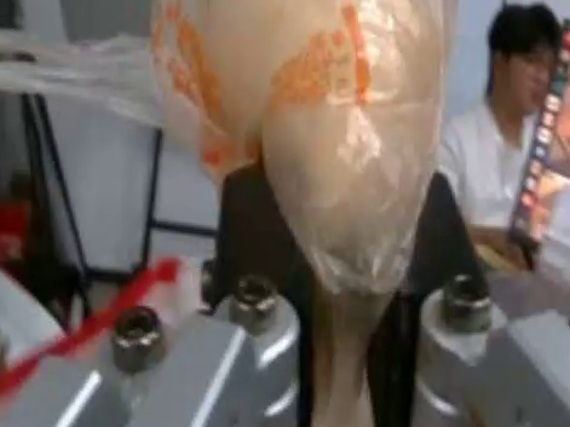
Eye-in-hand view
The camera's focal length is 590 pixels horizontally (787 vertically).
Q1. From where this photo was taken, how far away is the surface at column 483, row 35? Roughly is fine. Tell me briefly.
A1. Roughly 297 centimetres from the viewpoint.

Q2. How far away does the surface at column 95, row 27 sit from the point where this was shot? Roughly is fine. Tell me briefly.
A2. Somewhere near 168 centimetres.

Q3. distance the surface at column 63, row 230 and the surface at column 459, row 150
Roughly is fine. Tell me briefly.
A3. Around 189 centimetres.

Q4. How much distance separates the camera from the surface at column 63, row 230? Roughly is fine. Tell me briefly.
A4. Looks like 283 centimetres.

Q5. Find the depth of the surface at column 138, row 10. Roughly is fine. Tell me briefly.
A5. 150 centimetres.

Q6. Does the surface at column 65, row 176 appear closer to the camera than the surface at column 459, row 150 in this picture? Write 1 for yes and 0 for no.
A6. 0

Q7. How far off is the surface at column 114, row 171 from whoever took this picture? Roughly is fine. Tell me briefly.
A7. Depth: 285 centimetres.

